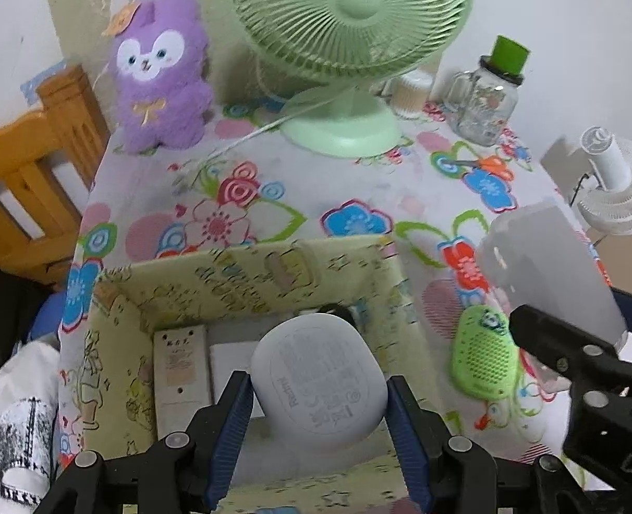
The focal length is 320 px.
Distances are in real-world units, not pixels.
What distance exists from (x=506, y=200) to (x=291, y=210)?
0.966 ft

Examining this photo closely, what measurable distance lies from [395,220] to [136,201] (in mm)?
300

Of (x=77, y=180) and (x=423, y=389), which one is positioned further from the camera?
(x=77, y=180)

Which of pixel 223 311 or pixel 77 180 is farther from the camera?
pixel 77 180

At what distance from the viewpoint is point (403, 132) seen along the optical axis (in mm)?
442

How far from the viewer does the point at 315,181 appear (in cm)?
36.4

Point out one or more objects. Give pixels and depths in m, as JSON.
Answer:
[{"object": "rounded white charger", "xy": [317, 390], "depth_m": 0.099}, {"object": "open patterned box", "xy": [255, 283], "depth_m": 0.211}]

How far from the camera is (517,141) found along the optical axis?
1.596 feet

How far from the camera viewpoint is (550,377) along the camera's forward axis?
11.3 cm

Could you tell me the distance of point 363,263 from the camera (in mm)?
214

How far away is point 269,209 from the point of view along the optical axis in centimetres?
33.0

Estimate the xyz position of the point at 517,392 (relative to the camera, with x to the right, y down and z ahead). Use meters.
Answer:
(0.194, 0.123, 0.242)

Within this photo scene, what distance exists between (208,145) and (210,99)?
0.063m

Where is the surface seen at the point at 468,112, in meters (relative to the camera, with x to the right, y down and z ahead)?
(0.230, -0.228, 0.417)

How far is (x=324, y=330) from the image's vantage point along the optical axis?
111 mm

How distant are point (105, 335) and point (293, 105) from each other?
0.386 meters

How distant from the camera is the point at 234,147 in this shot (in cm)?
39.4

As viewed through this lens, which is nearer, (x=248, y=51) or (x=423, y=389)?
(x=423, y=389)
